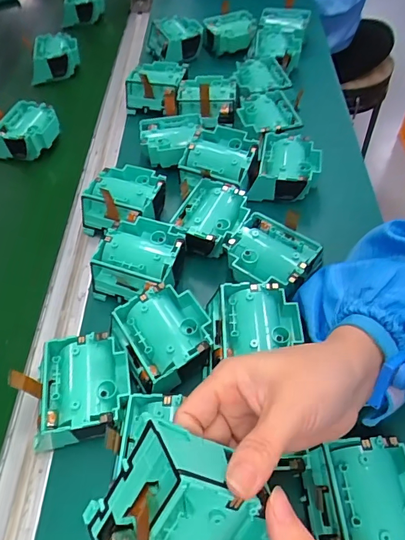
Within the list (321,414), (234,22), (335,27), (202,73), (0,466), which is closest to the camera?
(321,414)

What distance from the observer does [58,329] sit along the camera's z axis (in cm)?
38.7

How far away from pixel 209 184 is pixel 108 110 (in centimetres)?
25.3

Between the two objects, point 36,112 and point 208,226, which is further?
point 36,112

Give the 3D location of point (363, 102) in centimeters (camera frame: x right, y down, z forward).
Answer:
(40.7, -42.3, 105.6)

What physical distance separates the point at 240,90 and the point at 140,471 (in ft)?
1.540

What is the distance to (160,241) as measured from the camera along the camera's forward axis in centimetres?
39.2

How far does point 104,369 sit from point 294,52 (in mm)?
493

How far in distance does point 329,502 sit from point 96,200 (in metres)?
0.336

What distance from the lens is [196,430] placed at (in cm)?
21.8

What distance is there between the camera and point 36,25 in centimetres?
91.7

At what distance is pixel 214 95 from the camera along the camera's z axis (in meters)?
0.528

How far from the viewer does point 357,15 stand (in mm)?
895

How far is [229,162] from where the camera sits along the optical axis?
1.439 feet

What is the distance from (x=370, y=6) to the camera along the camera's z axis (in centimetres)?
106.3

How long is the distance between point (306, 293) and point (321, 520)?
0.544ft

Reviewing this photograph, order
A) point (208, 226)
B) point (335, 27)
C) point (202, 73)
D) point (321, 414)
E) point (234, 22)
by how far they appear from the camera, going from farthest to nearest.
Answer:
1. point (335, 27)
2. point (234, 22)
3. point (202, 73)
4. point (208, 226)
5. point (321, 414)

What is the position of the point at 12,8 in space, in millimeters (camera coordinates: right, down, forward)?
(-402, -554, 885)

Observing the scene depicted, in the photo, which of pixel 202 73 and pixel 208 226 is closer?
pixel 208 226

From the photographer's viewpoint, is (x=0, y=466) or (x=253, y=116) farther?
(x=253, y=116)

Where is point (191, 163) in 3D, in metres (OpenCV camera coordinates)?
(-0.012, -0.114, 0.448)

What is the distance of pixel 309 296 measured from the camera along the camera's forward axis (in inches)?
13.87

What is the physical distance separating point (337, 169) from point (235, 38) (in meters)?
0.489
